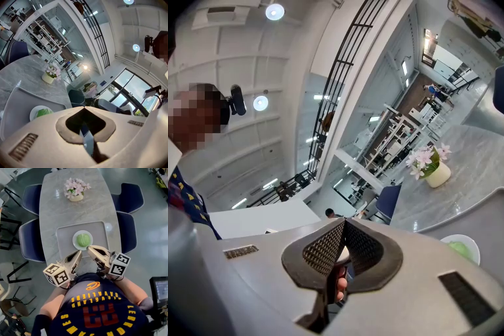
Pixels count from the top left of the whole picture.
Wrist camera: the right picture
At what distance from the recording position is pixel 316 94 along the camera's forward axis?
443.3 cm

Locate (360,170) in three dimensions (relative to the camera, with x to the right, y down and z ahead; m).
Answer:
(0.847, 0.079, 3.335)

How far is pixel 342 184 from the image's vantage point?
6.107 m

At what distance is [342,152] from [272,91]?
4.364 metres

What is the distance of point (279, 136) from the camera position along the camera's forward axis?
18.658ft

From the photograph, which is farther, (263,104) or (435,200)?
(263,104)

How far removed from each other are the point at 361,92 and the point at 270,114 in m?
4.641

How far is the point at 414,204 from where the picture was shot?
1.390ft

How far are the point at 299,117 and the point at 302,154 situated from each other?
3411 mm

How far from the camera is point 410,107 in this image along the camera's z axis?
4.764 m

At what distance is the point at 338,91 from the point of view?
2.795 meters

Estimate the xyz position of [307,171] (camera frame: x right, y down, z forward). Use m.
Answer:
(-1.720, 0.213, 5.888)

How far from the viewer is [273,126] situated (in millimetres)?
4941

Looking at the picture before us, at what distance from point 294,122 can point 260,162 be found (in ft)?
11.246

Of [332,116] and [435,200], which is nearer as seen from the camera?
[435,200]

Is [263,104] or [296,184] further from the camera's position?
[296,184]

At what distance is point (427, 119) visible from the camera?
3131mm
